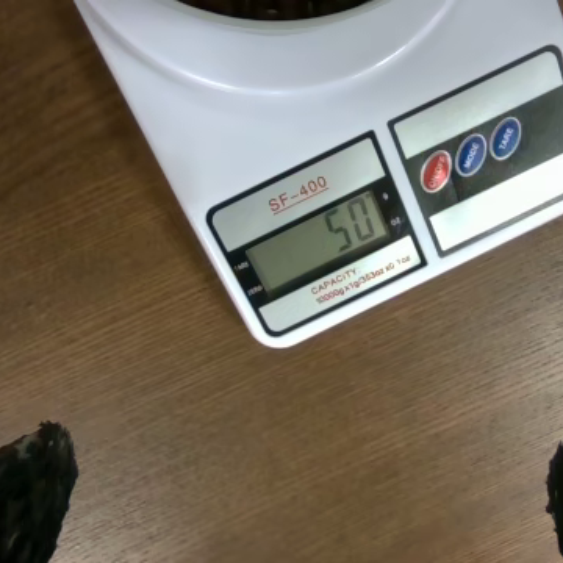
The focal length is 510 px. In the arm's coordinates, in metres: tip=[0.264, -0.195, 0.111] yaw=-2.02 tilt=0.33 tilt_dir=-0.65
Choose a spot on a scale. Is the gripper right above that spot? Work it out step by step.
Scale: at (291, 94)
Spot straight below the gripper: (301, 334)
Gap right in the picture: about -0.004 m
Gap up in the picture: about 0.087 m
Picture right, in the arm's axes = (cos(yaw), sin(yaw)) = (cos(-2.02), sin(-2.02)) = (-0.434, -0.901)
Picture up, in the arm's axes = (-sin(yaw), cos(yaw)) = (0.901, -0.434)
Move = gap right * picture right + gap up * picture up = -0.004 * (-0.434, -0.901) + 0.087 * (0.901, -0.434) = (0.080, -0.034) m
Goal = tip + move = (0.264, -0.195) + (0.080, -0.034) = (0.344, -0.229) m
Length of the move = sqrt(0.080^2 + (-0.034)^2) = 0.087 m
Lined up (within 0.02 m)? 0.087 >= 0.02, so no
